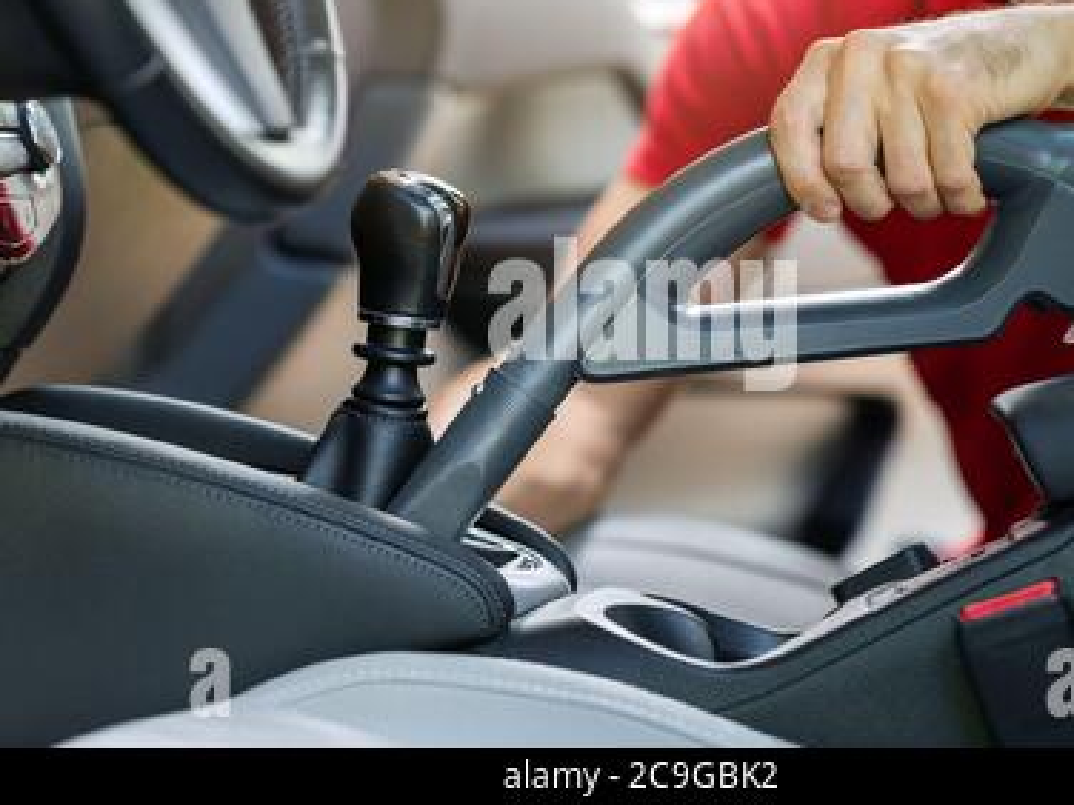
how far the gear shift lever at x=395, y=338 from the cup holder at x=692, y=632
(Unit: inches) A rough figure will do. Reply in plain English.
The direct distance between the gear shift lever at x=395, y=338 and the cup holder at x=692, y=632 works out to 9 in.
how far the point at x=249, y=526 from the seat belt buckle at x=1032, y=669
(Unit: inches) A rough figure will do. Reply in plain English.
The direct distance between the point at x=249, y=526 and the seat belt buckle at x=1032, y=669 works out to 16 in.
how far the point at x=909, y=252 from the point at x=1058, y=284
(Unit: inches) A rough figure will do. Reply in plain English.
The direct distance between the point at x=909, y=252 and the point at x=1058, y=284 works out to 26 in.
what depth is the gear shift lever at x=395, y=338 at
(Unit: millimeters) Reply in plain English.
In camera coordinates, the gear shift lever at x=395, y=338 has a depth of 1934 mm.
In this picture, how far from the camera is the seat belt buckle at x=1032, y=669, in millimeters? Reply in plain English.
The distance from the camera to the seat belt buckle at x=1032, y=669 is 1794 mm.
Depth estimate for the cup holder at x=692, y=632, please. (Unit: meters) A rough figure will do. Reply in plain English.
The cup holder at x=692, y=632 lies at roughly 1.97 m from the camera.
